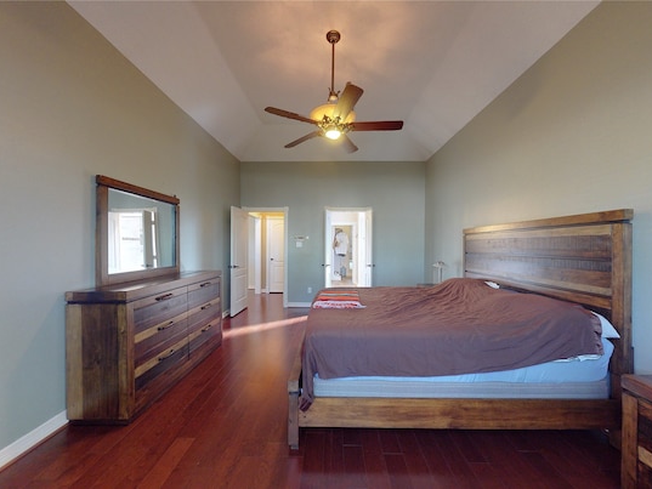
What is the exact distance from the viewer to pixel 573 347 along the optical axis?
171cm

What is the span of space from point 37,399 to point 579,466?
3.33 m

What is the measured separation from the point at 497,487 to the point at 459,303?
1.35 m

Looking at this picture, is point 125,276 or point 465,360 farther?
point 125,276

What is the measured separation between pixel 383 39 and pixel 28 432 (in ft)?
13.7

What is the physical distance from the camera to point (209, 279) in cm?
337

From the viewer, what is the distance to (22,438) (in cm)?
180

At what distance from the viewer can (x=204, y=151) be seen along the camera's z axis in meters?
4.33

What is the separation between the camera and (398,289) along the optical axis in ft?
11.3

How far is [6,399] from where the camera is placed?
68.1 inches

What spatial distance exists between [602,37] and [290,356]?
3801 mm

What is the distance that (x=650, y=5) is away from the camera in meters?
1.55

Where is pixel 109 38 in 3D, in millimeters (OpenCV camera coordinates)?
(-1777, -1709, 2430)

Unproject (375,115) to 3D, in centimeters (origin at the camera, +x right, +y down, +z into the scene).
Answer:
(82, -206, 451)

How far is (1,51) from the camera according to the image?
1.69 meters

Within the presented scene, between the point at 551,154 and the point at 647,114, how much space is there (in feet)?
2.45

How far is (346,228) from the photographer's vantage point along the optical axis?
1121cm

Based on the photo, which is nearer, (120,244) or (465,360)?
(465,360)

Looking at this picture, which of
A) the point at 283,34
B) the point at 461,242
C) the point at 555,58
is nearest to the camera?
the point at 555,58

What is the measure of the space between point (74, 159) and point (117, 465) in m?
2.06

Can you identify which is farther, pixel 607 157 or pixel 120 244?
pixel 120 244

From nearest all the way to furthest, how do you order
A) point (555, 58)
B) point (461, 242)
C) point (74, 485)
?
1. point (74, 485)
2. point (555, 58)
3. point (461, 242)

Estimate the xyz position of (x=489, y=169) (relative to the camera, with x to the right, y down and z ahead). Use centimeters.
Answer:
(198, -90, 330)
